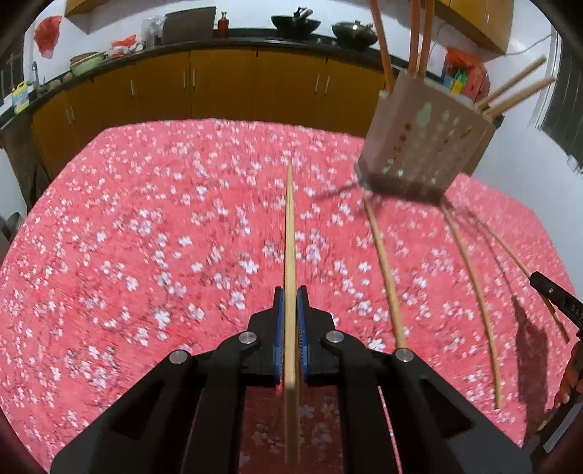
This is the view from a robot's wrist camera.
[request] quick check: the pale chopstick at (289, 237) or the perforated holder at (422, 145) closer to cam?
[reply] the pale chopstick
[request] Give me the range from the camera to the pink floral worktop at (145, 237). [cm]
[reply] around 16.2 cm
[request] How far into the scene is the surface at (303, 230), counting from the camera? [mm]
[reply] around 194 mm
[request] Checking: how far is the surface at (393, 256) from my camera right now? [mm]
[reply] around 190 mm
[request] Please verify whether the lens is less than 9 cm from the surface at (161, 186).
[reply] no
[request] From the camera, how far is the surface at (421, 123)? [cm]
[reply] around 17.7 cm
